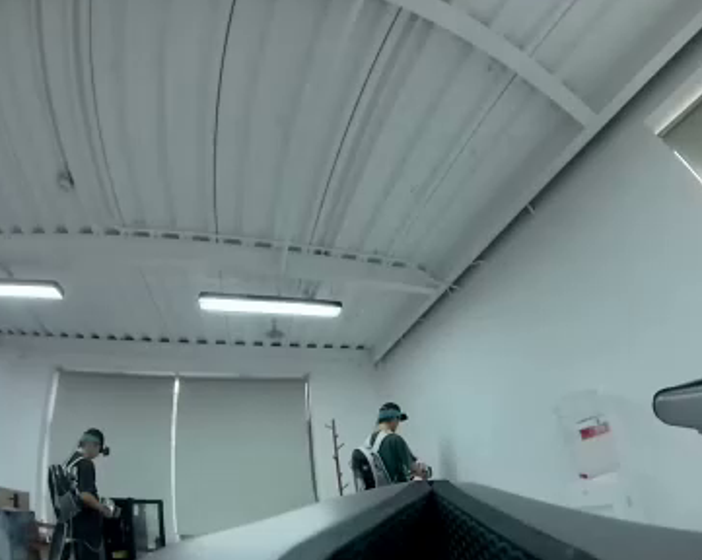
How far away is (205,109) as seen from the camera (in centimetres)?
165.1

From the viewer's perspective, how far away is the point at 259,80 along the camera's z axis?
61.07 inches

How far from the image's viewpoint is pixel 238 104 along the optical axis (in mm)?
1653

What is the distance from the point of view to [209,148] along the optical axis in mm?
1881

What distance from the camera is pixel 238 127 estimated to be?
1.782m

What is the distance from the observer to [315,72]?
60.33 inches
